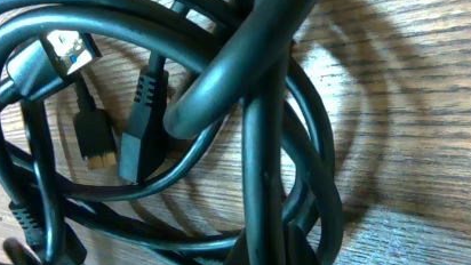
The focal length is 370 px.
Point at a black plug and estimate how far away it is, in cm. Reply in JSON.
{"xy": [93, 129], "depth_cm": 16.7}
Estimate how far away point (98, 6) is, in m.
0.078
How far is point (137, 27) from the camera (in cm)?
7.5
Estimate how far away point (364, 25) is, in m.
0.095
